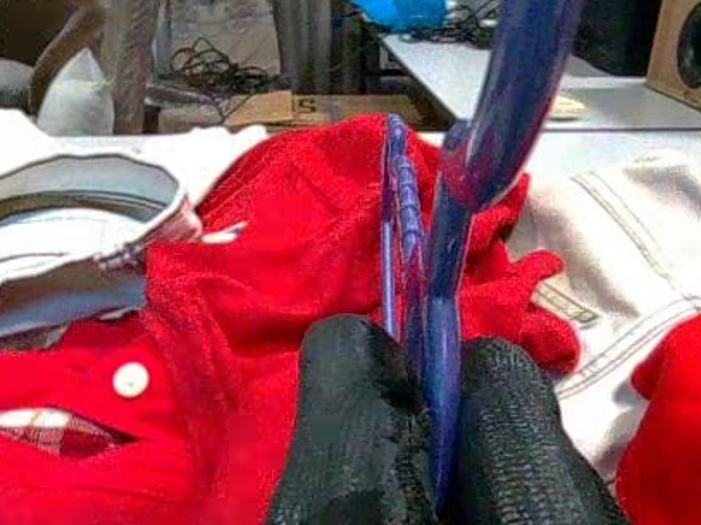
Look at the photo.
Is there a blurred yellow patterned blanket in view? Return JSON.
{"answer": false}

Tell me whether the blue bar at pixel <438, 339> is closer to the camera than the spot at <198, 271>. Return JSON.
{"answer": true}

